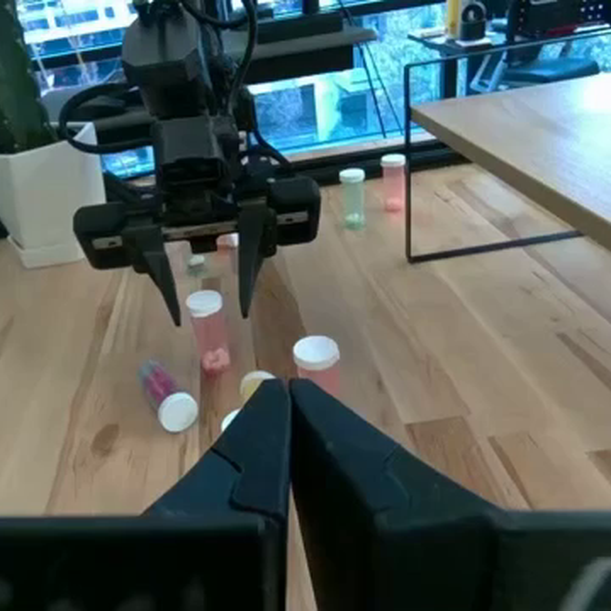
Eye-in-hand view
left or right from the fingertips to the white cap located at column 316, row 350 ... right
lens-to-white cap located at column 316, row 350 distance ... 33 cm
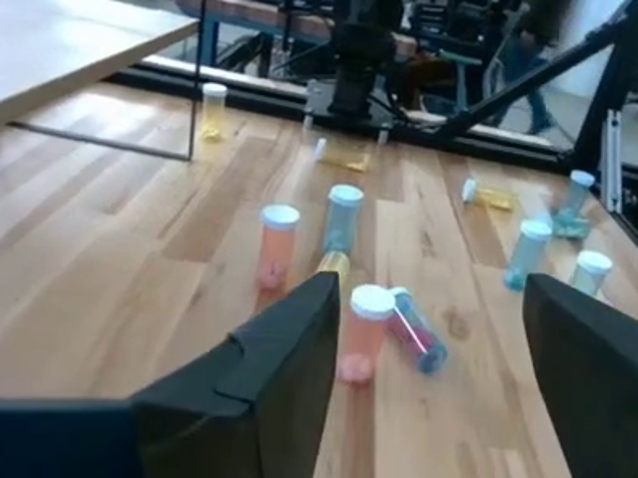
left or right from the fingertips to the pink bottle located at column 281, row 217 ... left
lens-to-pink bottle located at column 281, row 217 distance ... 37 cm
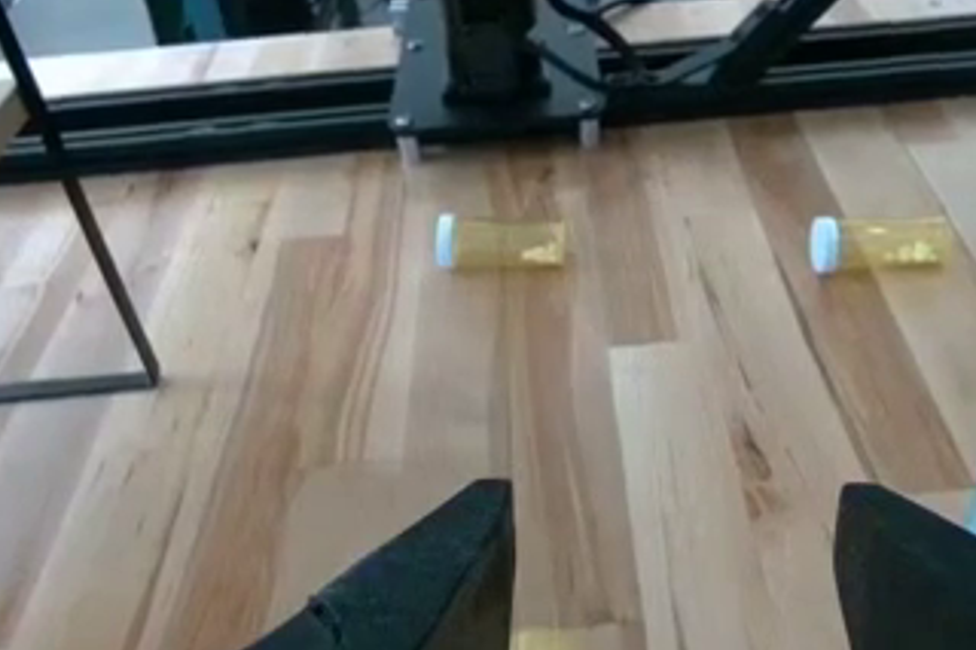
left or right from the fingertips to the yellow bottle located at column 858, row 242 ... right
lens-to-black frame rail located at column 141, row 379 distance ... 44 cm
